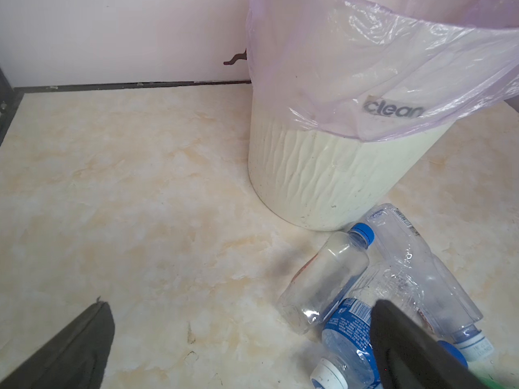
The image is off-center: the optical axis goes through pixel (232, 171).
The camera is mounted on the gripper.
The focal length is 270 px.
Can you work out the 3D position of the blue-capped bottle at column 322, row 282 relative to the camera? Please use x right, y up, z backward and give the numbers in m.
(0.096, -0.129, -0.316)

